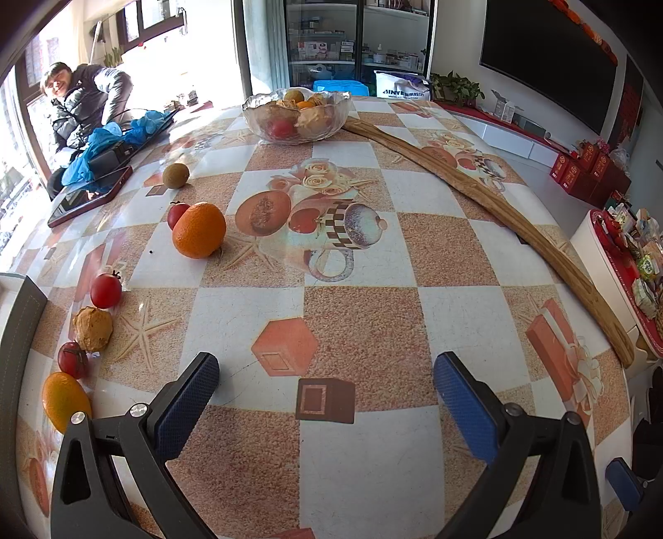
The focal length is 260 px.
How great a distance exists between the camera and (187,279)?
14.5cm

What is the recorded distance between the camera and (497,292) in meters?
0.137

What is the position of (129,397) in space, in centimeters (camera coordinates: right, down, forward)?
(-10.6, 6.2, 9.8)

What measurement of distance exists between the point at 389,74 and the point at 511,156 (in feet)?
3.754

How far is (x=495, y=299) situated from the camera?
0.438ft

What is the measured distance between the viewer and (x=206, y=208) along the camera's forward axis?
142 mm

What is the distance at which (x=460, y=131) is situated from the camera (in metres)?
0.308

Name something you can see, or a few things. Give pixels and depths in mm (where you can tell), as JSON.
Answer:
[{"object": "long wooden board", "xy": [489, 194], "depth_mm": 197}, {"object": "phone", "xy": [89, 201]}, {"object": "patterned table", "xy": [414, 314], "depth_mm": 129}, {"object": "small red fruit", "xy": [176, 213], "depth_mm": 151}, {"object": "dark jacket", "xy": [89, 103]}]

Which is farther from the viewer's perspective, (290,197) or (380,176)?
(380,176)

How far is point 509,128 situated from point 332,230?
2.106m

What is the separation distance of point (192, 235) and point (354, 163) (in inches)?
6.57

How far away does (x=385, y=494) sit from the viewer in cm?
7.6

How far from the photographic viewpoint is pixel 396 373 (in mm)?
110

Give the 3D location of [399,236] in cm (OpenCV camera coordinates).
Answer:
(5.0, -3.1, 16.4)

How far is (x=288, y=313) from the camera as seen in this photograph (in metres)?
0.131

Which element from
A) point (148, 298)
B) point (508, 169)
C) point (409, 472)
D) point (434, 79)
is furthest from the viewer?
point (434, 79)

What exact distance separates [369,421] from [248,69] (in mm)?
1519

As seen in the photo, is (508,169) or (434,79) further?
(434,79)
